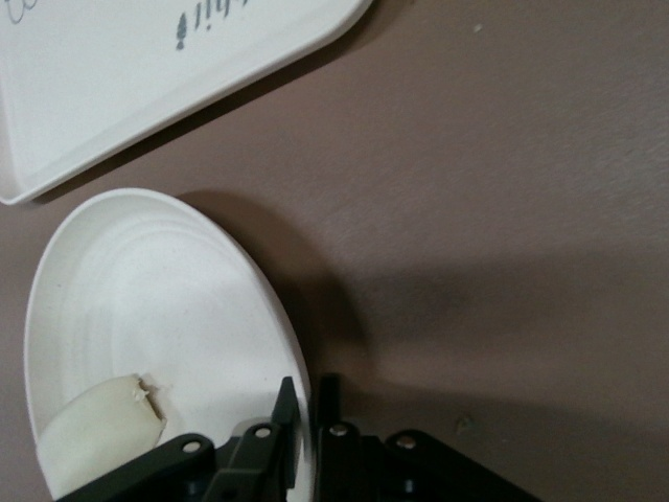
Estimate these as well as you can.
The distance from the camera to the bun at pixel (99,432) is 18 centimeters.
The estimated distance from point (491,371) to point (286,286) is 8 centimeters.
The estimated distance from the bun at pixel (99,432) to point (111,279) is 7 centimeters.
